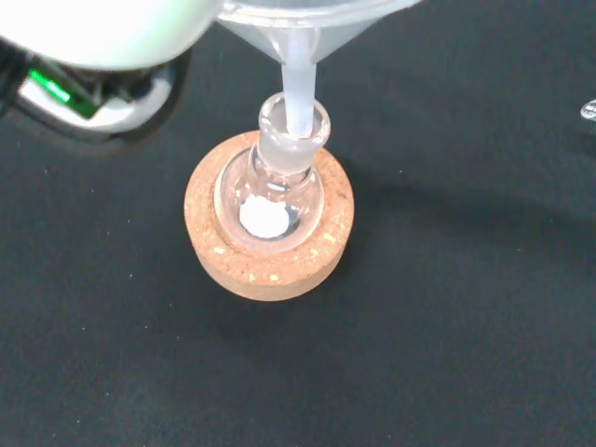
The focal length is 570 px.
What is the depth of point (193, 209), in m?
0.261
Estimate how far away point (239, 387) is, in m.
0.260
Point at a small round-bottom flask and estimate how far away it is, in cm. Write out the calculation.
Position in the image: (270, 196)
Opposite edges: (228, 163), (322, 186)
Apparent span = √((322 − 228)² + (186 − 163)²) = 97 px
Physical span ≈ 4.4 cm
Depth = focal length × physical span ÷ apparent span = 570 × 4.4 ÷ 97 = 25.9 cm
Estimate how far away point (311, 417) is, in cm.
25.7
